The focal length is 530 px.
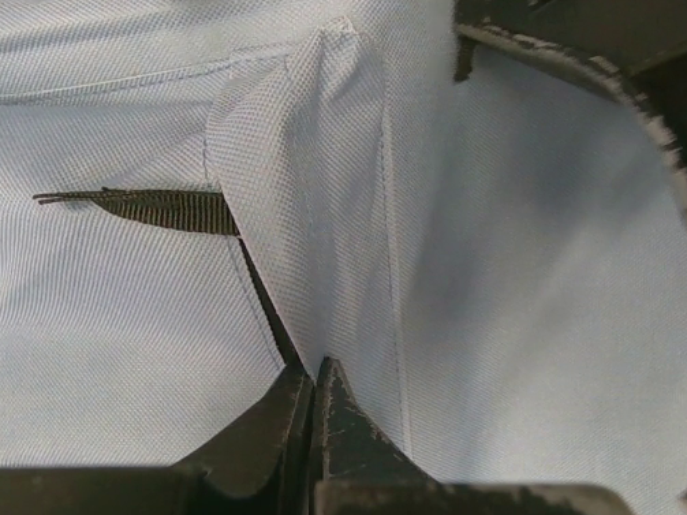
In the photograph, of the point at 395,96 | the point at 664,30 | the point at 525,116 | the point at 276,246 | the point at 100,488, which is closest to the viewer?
the point at 100,488

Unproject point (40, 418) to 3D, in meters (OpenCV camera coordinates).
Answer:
(-0.118, 0.063, 0.204)

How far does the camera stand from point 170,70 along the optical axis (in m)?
0.176

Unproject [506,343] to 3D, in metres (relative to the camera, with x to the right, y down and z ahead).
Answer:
(0.063, 0.034, 0.206)

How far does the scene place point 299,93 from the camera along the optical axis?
13.8cm

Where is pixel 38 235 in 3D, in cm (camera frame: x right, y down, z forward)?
(-10.7, -0.8, 18.6)

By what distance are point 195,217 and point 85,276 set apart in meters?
0.048

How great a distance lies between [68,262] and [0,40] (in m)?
0.075

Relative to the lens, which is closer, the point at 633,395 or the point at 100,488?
the point at 100,488

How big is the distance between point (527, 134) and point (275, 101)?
10.0 cm

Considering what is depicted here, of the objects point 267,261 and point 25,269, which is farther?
point 25,269

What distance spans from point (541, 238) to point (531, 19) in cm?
8.4

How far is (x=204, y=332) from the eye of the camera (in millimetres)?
186

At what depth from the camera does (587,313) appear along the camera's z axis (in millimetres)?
201

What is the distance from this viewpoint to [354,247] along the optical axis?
0.163m

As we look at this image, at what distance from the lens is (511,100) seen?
185 mm

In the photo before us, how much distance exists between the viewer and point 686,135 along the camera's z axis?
0.098 m

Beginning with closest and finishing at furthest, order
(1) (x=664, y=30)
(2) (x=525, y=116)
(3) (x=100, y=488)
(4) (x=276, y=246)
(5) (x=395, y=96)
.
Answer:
(3) (x=100, y=488) → (1) (x=664, y=30) → (4) (x=276, y=246) → (5) (x=395, y=96) → (2) (x=525, y=116)

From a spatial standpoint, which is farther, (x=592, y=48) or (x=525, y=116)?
(x=525, y=116)

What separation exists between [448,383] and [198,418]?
0.308ft

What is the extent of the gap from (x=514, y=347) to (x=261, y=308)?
0.327 feet

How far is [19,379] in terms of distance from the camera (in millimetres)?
202

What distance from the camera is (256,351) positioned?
0.182m
